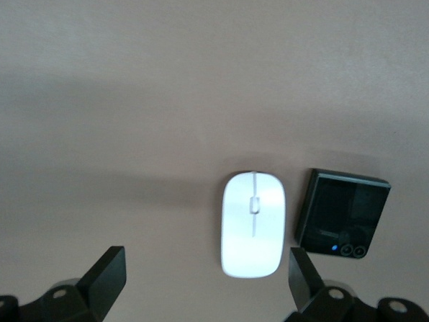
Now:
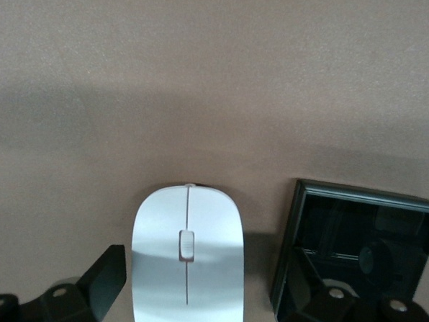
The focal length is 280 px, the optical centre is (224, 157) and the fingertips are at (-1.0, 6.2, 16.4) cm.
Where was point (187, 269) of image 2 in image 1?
[254, 217]
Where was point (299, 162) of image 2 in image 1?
[314, 158]
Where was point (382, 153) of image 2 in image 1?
[360, 153]
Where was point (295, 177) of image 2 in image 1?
[311, 167]
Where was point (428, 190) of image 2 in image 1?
[384, 174]
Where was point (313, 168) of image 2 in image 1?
[321, 162]
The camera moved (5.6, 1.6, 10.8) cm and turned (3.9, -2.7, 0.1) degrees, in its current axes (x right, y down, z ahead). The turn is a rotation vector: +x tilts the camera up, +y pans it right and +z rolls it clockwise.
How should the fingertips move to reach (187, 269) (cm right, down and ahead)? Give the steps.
Same point in image 1: (254, 217)
Lens distortion: small
Without the rotation = (254, 217) rotated by (-3.9, 2.7, -0.1) degrees = (268, 238)
Parallax in x = 268 - 187 = 81 px
Pixels from centre = 268 - 224 = 44 px
Depth = (focal length * move right - pixels from centre * move ahead) / parallax = (280 * 5.6 - 44 * 10.8) / 81 = (1568 - 475.2) / 81 = 1092.8 / 81 = 13.5 cm
Right of the camera = (x - centre x) * depth / focal length = (187 - 224) * 13.5 / 280 = -1.8 cm
Down from the camera = (y - centre y) * depth / focal length = (269 - 157) * 13.5 / 280 = 5.4 cm
Offset = (right, down, depth) - fingertips = (-1.8, 5.4, 13.5) - (-1.0, 6.2, 16.4) = (-0.8, -0.8, -2.9) cm
Would closing now pinch that exact spot? maybe
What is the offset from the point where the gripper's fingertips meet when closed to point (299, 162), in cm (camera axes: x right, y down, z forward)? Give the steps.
Same point in image 1: (314, 158)
Lens distortion: small
Without the rotation = (314, 158) rotated by (-3.9, 2.7, -0.1) degrees = (329, 177)
Parallax in x = 329 - 299 = 30 px
Pixels from centre = 329 - 224 = 105 px
Depth = (focal length * move right - pixels from centre * move ahead) / parallax = (280 * 5.6 - 105 * 10.8) / 30 = (1568 - 1134) / 30 = 434 / 30 = 14.5 cm
Right of the camera = (x - centre x) * depth / focal length = (299 - 224) * 14.5 / 280 = 3.9 cm
Down from the camera = (y - centre y) * depth / focal length = (162 - 157) * 14.5 / 280 = 0.3 cm
Offset = (right, down, depth) - fingertips = (3.9, 0.3, 14.5) - (-1.0, 6.2, 16.4) = (4.9, -5.9, -1.9) cm
Would closing now pinch that exact spot? no
